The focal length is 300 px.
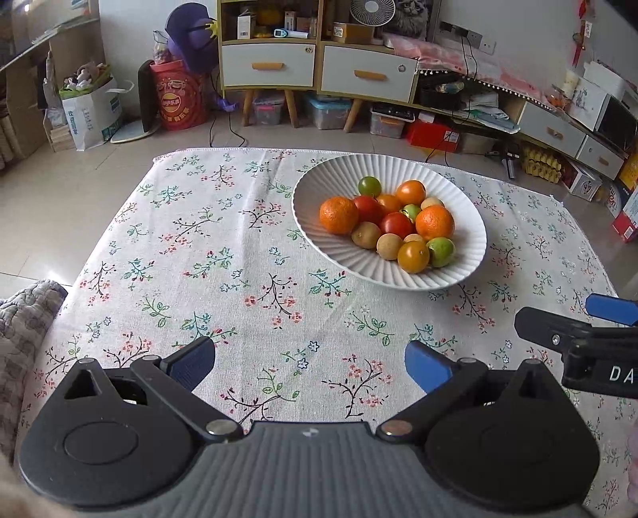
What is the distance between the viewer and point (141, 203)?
0.34 meters

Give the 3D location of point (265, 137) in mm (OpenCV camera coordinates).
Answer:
(-179, -549, 1108)

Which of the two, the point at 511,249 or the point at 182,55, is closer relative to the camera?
the point at 511,249

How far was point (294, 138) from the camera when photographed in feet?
3.65

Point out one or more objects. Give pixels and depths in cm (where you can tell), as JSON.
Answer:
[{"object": "grey quilted cloth", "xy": [20, 319]}, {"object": "floral tablecloth", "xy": [223, 255], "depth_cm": 29.3}, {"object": "white ribbed bowl", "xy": [459, 275], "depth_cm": 23.9}]

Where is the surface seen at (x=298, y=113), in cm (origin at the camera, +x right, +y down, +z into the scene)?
(-4.8, -69.0, 115.7)

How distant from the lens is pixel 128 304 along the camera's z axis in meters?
0.25

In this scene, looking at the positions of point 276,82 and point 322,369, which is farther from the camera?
point 276,82

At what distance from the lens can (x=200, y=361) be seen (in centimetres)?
12.3

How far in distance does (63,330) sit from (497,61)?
1755 mm

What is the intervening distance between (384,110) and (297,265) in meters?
1.07

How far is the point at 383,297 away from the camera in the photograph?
0.889 feet

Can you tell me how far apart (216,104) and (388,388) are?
4.502 ft

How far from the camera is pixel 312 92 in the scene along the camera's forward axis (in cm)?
108.7

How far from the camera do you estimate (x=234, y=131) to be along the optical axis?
3.711ft

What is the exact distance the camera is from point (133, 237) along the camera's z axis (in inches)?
11.97

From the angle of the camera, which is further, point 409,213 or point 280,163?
point 280,163

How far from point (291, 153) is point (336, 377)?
326 millimetres
